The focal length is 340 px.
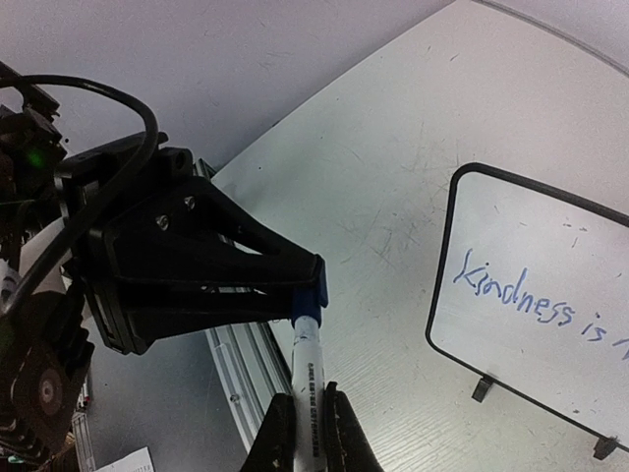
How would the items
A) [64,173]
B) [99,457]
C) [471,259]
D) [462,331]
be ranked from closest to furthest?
1. [64,173]
2. [471,259]
3. [462,331]
4. [99,457]

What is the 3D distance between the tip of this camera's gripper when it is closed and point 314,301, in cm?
4.1

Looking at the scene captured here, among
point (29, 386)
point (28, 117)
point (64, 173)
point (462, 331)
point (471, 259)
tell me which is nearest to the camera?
point (29, 386)

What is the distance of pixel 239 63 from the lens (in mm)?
573

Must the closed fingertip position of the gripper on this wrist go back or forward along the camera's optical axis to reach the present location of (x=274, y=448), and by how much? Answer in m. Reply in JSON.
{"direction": "back", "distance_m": 0.031}

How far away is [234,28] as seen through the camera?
516 mm

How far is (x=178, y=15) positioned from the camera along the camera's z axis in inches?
17.96

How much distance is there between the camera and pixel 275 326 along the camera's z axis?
0.467 metres

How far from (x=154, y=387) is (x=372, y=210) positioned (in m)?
0.463

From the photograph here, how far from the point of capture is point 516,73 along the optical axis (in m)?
0.438

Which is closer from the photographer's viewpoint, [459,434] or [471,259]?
[471,259]

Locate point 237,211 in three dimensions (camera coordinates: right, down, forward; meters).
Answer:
(-0.031, -0.012, 0.149)

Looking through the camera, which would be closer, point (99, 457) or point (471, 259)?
point (471, 259)

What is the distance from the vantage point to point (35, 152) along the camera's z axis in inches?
6.62

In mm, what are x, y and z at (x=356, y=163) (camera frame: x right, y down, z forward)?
(77, -116, 519)

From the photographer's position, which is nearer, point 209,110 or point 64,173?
point 64,173

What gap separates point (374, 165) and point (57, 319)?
472 millimetres

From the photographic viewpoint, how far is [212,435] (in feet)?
1.372

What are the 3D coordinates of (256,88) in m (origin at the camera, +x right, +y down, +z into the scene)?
(-0.102, -0.298, 0.625)

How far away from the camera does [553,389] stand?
230 mm

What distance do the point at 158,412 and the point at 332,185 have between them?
1.549ft

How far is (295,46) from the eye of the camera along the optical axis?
592mm

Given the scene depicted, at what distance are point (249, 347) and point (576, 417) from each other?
16.30 inches

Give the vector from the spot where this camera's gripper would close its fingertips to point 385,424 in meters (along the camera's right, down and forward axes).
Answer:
(0.087, 0.160, 0.244)

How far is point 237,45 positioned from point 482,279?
1.829 feet

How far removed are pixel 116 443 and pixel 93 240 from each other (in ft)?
1.983

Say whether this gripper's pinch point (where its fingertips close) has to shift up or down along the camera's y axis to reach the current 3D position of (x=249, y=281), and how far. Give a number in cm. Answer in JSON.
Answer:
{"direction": "up", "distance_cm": 3.5}
